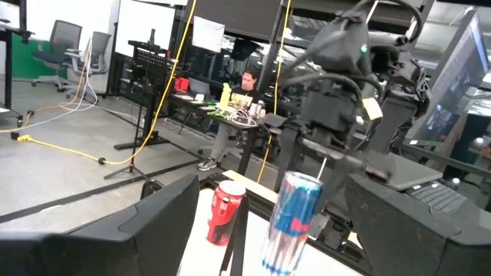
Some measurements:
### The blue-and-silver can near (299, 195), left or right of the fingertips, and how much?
right 5.3 cm

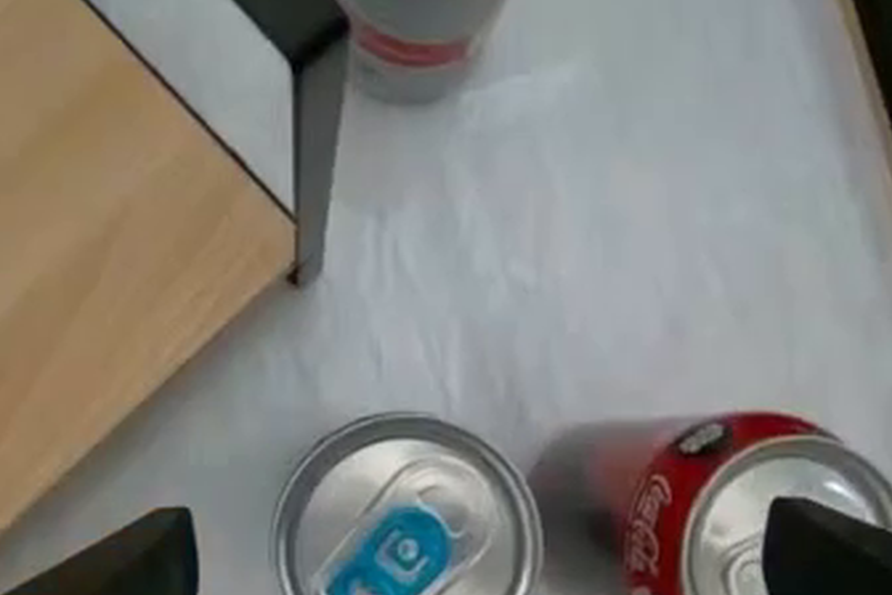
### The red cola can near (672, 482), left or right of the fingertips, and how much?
right 5.1 cm

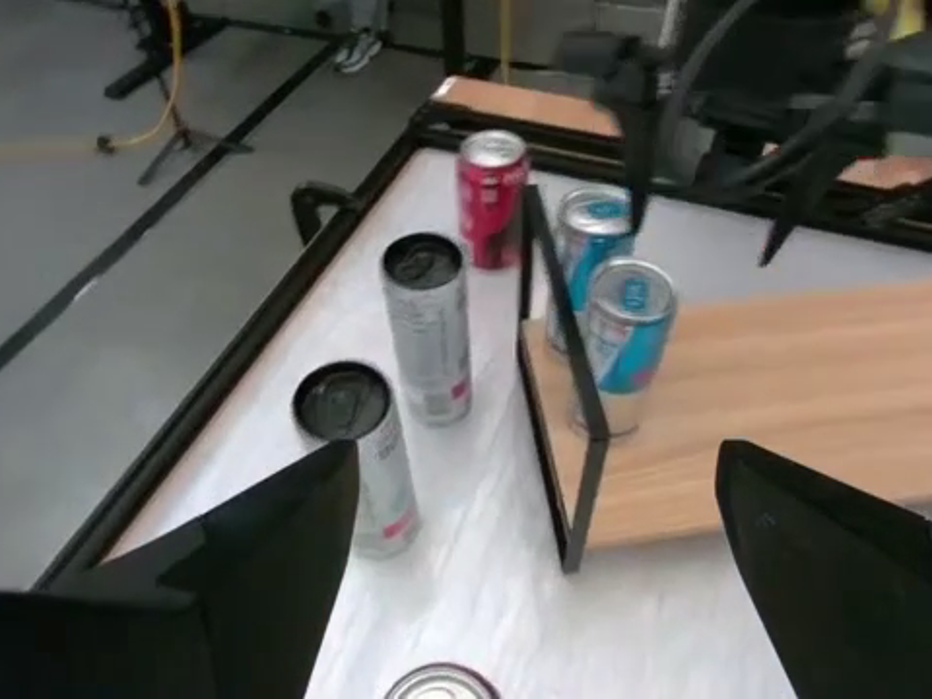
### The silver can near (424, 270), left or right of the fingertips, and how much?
left 4.5 cm

